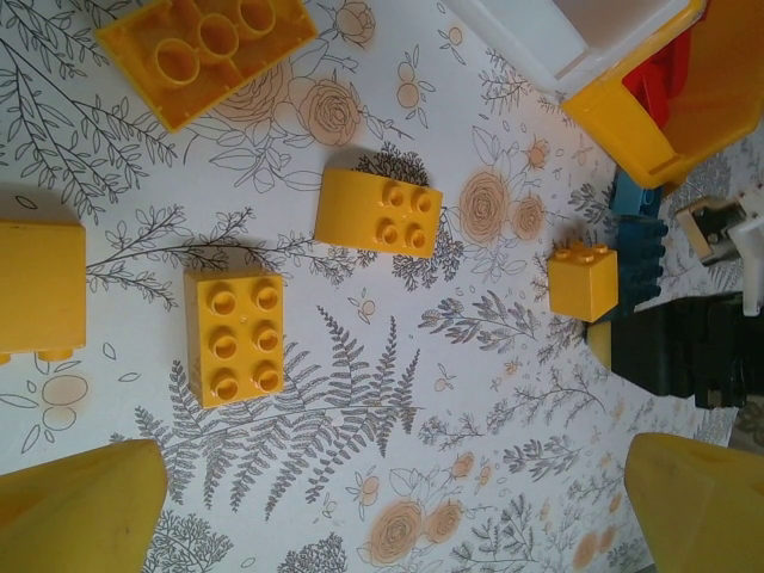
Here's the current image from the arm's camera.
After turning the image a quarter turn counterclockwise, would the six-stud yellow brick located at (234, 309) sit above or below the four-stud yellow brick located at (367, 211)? Below
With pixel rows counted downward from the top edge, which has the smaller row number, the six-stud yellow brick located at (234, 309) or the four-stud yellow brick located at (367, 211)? The four-stud yellow brick
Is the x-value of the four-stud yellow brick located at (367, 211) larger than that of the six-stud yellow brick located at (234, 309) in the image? Yes
